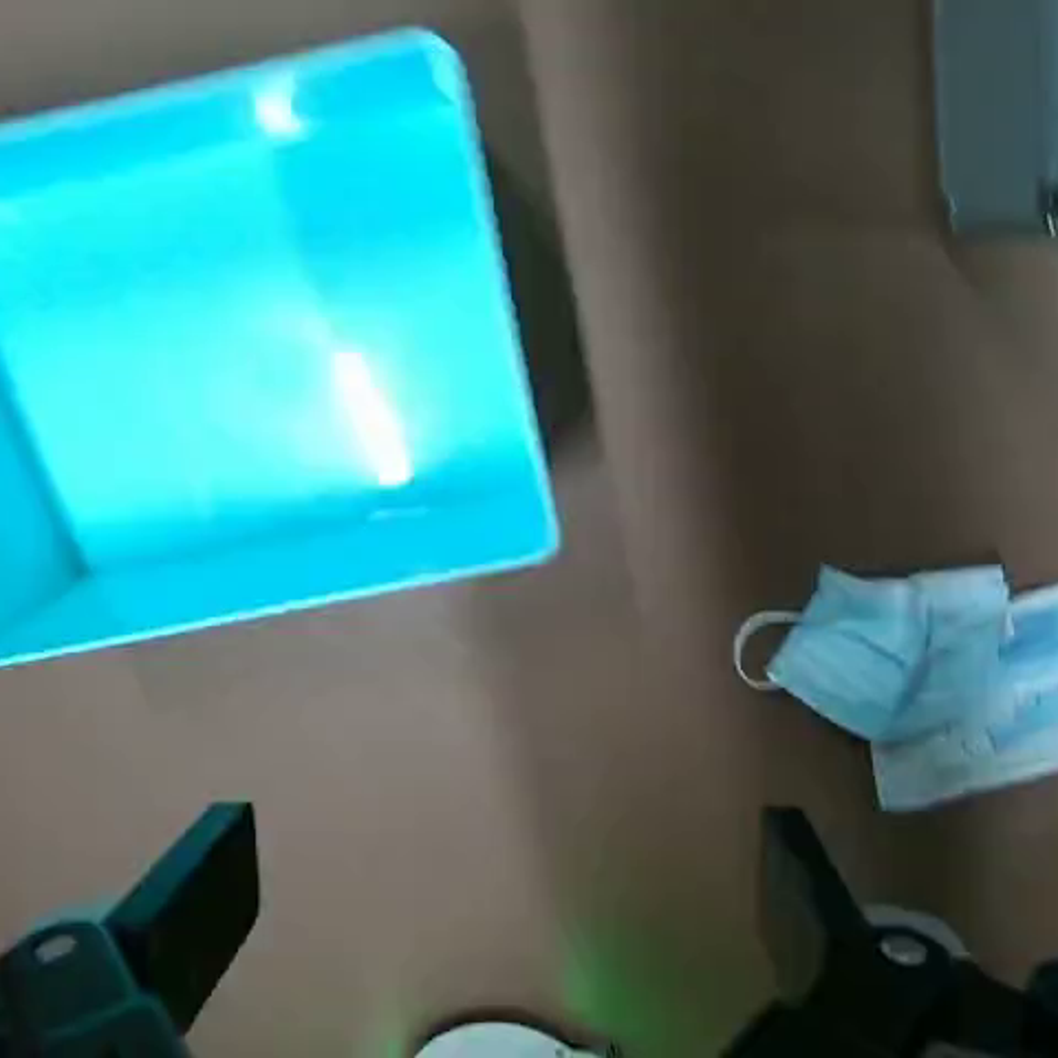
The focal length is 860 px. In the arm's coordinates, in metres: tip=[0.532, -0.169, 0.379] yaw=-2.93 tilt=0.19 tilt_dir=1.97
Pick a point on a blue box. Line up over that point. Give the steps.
Blue box: pixel (190, 373)
Going straight down, the gripper lands at: (530, 471)
Error right in the picture ≈ -0.198 m
Error up in the picture ≈ 0.037 m
Picture right, in the arm's axes = (cos(yaw), sin(yaw)) = (cos(-2.93), sin(-2.93)) = (-0.978, -0.210)
Picture up, in the arm's axes = (-sin(yaw), cos(yaw)) = (0.210, -0.978)
Move = error right × picture right + error up × picture up = -0.198 × (-0.978, -0.210) + 0.037 × (0.210, -0.978) = (0.201, 0.005) m
New position = tip + move = (0.532, -0.169) + (0.201, 0.005) = (0.733, -0.164) m
Length of the move = √(0.201² + 0.005²) = 0.201 m
Lined up to begin with (within 0.02 m)? 0.201 ≥ 0.02, so no
